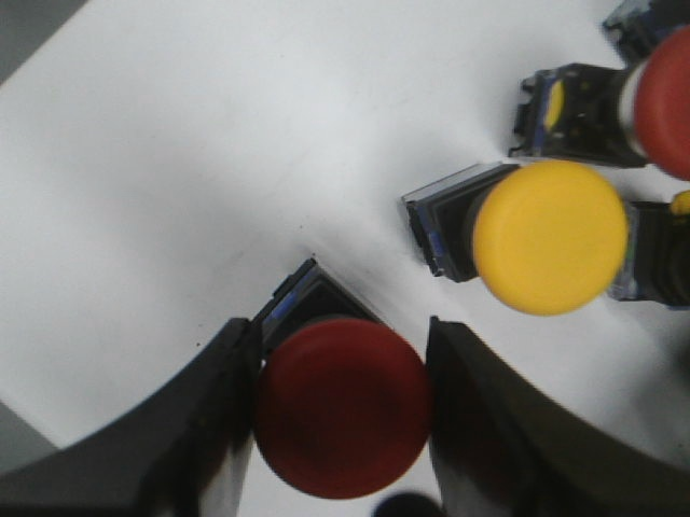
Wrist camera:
Operator: The yellow button near x=550, y=239 stays put; if you carried the red button near x=343, y=415 there, would you move it right or left across the image?
Robot: Right
Operator: Can you tell me if the yellow button near x=550, y=239 is too wide for a gripper that opens to 79 mm?
Robot: Nope
Operator: Direction in the image for moving the red button near x=343, y=415 to the yellow button near x=550, y=239? Answer up or down.
Robot: Up
